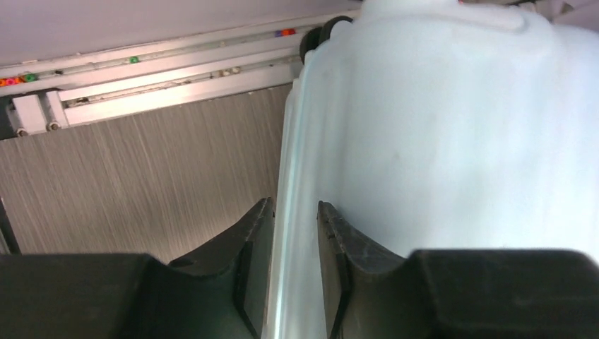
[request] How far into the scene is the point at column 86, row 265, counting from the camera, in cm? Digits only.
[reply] 3.4
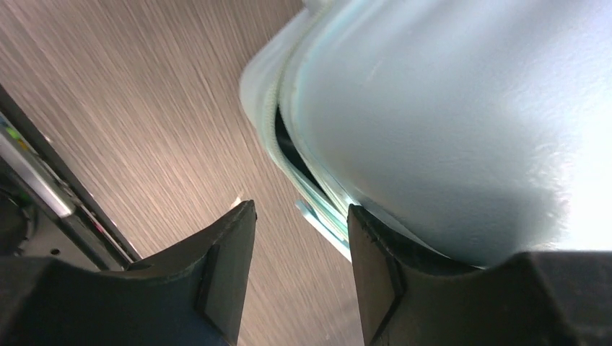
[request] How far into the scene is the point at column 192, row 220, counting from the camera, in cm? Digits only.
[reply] 28.7
